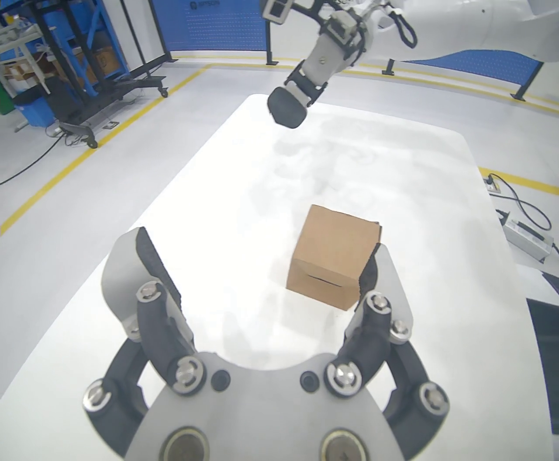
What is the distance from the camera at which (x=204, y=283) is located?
27.6 cm

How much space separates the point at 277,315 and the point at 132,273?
0.658ft

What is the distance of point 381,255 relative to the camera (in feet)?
0.350

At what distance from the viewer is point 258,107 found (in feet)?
1.876

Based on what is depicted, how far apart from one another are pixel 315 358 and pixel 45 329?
1.276 metres

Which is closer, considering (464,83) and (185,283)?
(185,283)

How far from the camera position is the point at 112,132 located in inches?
68.94

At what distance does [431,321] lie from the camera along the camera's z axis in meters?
0.247

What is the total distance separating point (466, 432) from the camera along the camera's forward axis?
17.9 centimetres

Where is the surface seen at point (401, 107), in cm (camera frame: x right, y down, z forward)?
(125.1, -117.8, 185.5)

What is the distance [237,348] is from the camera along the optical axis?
0.228 m

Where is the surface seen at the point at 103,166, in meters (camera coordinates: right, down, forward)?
(-1.192, -0.495, 1.469)

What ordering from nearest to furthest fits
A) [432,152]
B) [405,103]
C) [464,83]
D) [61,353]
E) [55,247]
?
[61,353]
[432,152]
[55,247]
[405,103]
[464,83]

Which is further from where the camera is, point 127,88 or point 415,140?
point 127,88

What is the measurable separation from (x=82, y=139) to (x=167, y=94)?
99.6 cm

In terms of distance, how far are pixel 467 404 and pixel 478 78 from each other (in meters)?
3.392

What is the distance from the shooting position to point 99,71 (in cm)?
178.9

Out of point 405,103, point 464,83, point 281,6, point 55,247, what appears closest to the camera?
point 281,6

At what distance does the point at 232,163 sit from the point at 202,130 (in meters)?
1.537

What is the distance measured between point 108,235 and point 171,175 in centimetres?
53.1

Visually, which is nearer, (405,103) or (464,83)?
(405,103)

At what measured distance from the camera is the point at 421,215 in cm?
34.9

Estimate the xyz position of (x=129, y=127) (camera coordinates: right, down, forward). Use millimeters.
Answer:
(-1216, -949, 1787)
